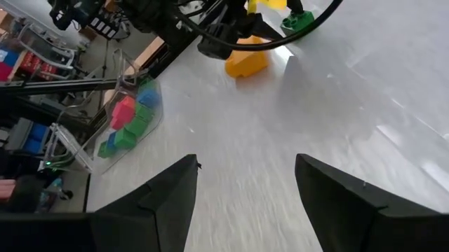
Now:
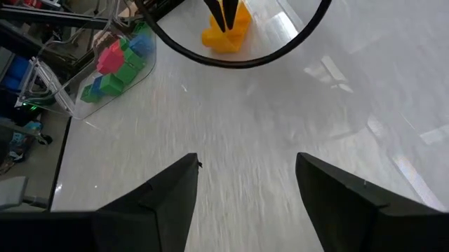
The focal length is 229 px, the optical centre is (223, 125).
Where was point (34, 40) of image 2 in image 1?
[52, 108]
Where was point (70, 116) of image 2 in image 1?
[89, 173]
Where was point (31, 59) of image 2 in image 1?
[52, 125]
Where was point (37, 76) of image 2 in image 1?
[58, 140]
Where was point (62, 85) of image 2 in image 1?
[82, 145]
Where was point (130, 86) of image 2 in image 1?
[142, 137]
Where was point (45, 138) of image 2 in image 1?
[67, 194]
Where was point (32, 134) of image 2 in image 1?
[54, 191]
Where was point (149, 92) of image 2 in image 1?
[160, 140]
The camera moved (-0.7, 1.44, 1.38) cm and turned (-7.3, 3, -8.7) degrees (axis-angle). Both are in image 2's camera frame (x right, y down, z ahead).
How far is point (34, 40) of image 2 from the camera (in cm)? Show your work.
Same point in image 1: (52, 108)
Lens distortion: small
Corrected for the turn = (52, 108) rotated by (7.3, -3, 8.7) degrees = (35, 48)
Disparity in y = 48 - 40 = 8 px, too small to triangulate
Estimated depth ≈ 51.0 cm
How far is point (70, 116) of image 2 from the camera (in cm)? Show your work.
Same point in image 1: (89, 173)
Lens distortion: small
Corrected for the turn = (89, 173) rotated by (7.3, -3, 8.7) degrees = (71, 122)
Disparity in y = 122 - 116 = 6 px, too small to triangulate
Estimated depth ≈ 54.3 cm
